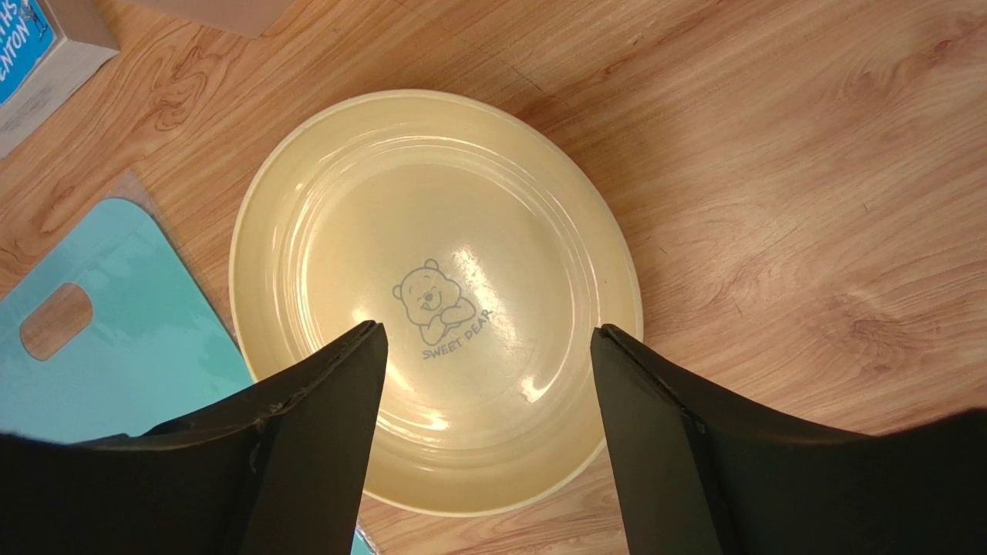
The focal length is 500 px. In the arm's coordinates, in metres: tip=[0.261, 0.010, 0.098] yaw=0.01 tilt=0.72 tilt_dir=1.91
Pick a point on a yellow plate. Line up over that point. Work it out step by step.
Yellow plate: pixel (434, 209)
Where the gripper would land: (538, 276)
Error right in the image ≈ -0.050 m
Error up in the image ≈ 0.030 m
Image right, in the arm's axes = (cos(yaw), sin(yaw)) = (cos(0.01), sin(0.01)) = (1.000, 0.010)
Image up, in the arm's axes = (-sin(yaw), cos(yaw)) = (-0.010, 1.000)
Move = error right × image right + error up × image up = -0.050 × (1.000, 0.010) + 0.030 × (-0.010, 1.000) = (-0.050, 0.029) m
New position = tip + move = (0.261, 0.010) + (-0.050, 0.029) = (0.211, 0.039) m
Distance to move = √((-0.050)² + 0.029²) = 0.058 m
Lined up already (within 0.02 m)? 0.058 ≥ 0.02, so no
